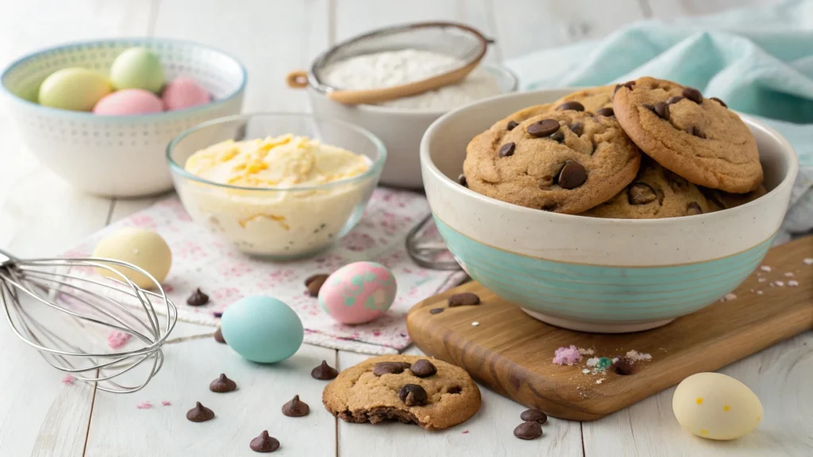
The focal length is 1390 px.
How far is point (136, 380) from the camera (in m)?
0.898
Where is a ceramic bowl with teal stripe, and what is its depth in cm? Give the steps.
Location: (596, 248)
Edges: (433, 213), (758, 261)
Span in the image = √((758 - 433)² + (261 - 213)²) = 329 px
True span ≈ 20.3 cm
Distance from the camera = focal length · true span / span in the image = 1390 · 20.3 / 329 = 85.8 cm
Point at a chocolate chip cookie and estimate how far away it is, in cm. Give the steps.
Location: (552, 160)
Edges: (464, 165), (639, 157)
Span in the image = √((639 - 464)² + (165 - 157)²) = 175 px
True span ≈ 10.9 cm
Distance from the camera = focal length · true span / span in the image = 1390 · 10.9 / 175 = 86.6 cm
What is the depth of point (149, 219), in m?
1.131
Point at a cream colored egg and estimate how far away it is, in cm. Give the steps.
Location: (716, 406)
Edges: (672, 397), (762, 416)
Span in the image = √((762 - 672)² + (416 - 397)²) = 92 px
True span ≈ 5.4 cm
Distance from the camera = focal length · true span / span in the image = 1390 · 5.4 / 92 = 81.6 cm
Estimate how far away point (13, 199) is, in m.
1.165
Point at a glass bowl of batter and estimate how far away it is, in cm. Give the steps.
Location: (275, 180)
Edges: (173, 176), (376, 183)
Span in the image = √((376 - 173)² + (183 - 176)²) = 203 px
True span ≈ 15.4 cm
Distance from the camera = focal length · true span / span in the image = 1390 · 15.4 / 203 = 105.4 cm
